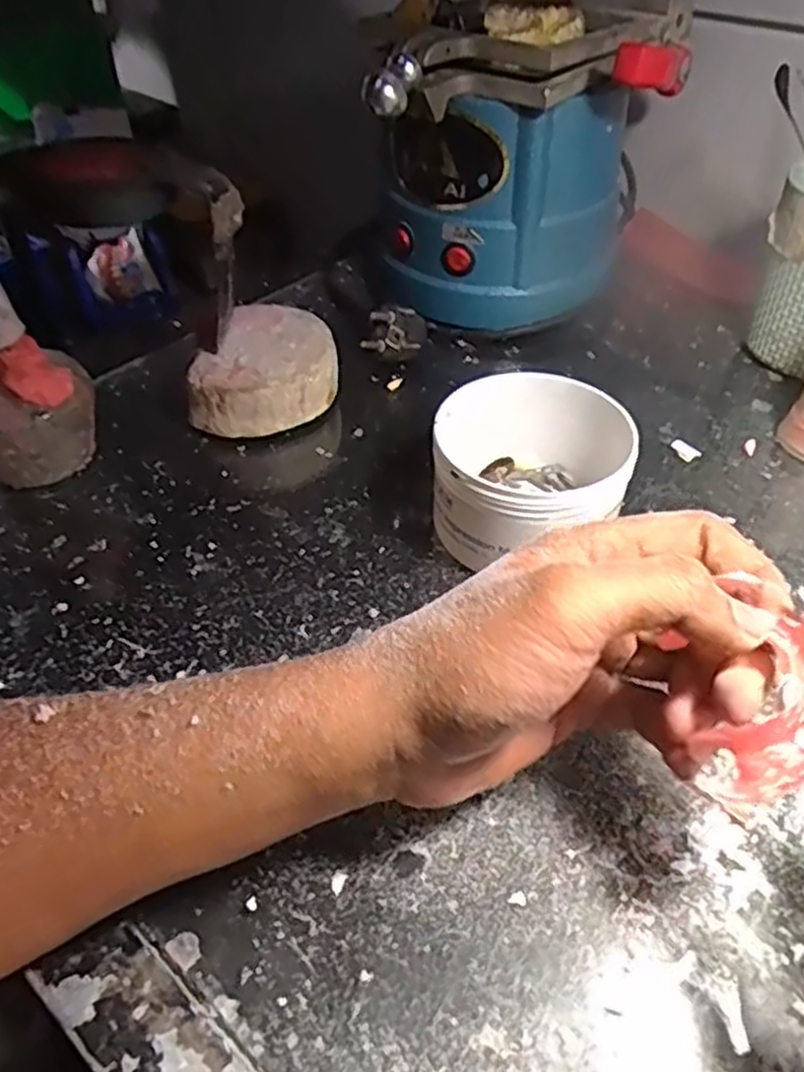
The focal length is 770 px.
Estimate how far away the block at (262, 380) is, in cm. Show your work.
Endpoints: (187, 373), (338, 373)
Physical size ≈ 9.2 cm
Size in pixels = 338 − 187 = 151 px
Depth = focal length × physical size ÷ size in pixels = 770 × 9.2 ÷ 151 = 46.9 cm
